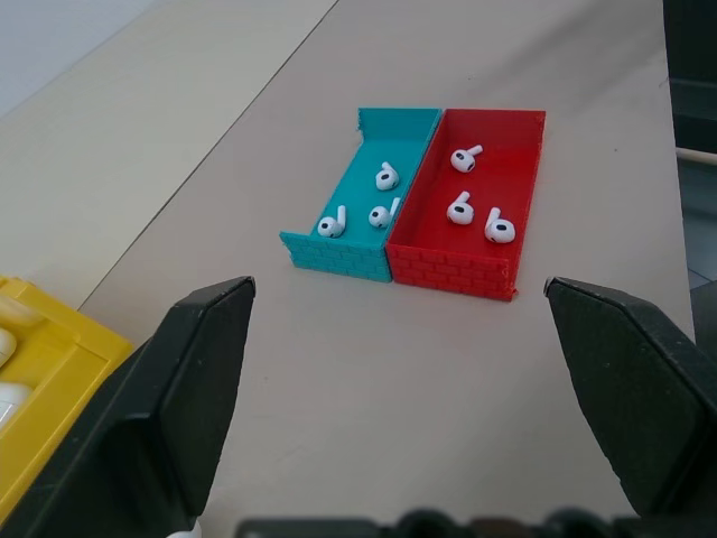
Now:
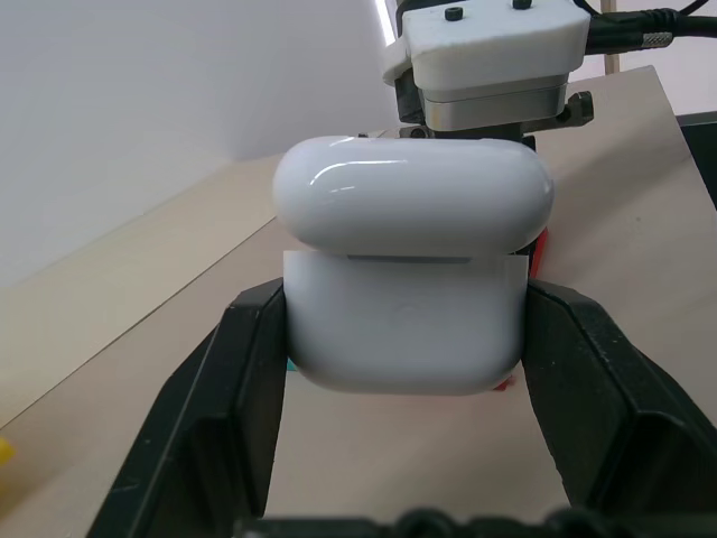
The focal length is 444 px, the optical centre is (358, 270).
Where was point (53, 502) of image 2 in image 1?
hidden
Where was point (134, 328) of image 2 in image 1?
[163, 212]
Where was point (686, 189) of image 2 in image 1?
[668, 106]
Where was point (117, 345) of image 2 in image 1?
[153, 230]
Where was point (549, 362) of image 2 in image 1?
on the gripper
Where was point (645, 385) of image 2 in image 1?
on the gripper
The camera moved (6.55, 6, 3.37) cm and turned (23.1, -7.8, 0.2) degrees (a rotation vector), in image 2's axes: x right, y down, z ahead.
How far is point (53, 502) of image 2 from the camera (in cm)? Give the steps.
Match in image 1: hidden, so can't triangulate
Depth by eye ≈ 20.1 cm
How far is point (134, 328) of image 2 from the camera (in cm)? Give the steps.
Match in image 1: (163, 212)
Lens distortion: small
Without the rotation = (163, 212) rotated by (-23.1, 7.8, -0.2) degrees = (228, 394)
Parallax in x = 228 - 134 = 94 px
Pixels from centre = 228 - 358 = -130 px
Depth = (focal length × move right - pixels from centre × move ahead) / parallax = (444 × 6.55 - (-130) × 3.37) / 94 = (2908.2 - (-438.1)) / 94 = 3346.3 / 94 = 35.6 cm
